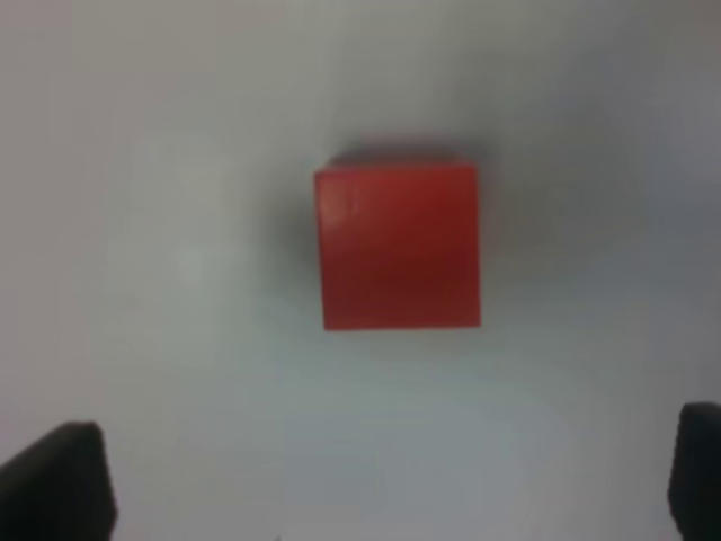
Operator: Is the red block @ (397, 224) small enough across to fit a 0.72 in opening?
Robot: no
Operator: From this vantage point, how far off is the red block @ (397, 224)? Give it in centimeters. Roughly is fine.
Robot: 18 cm
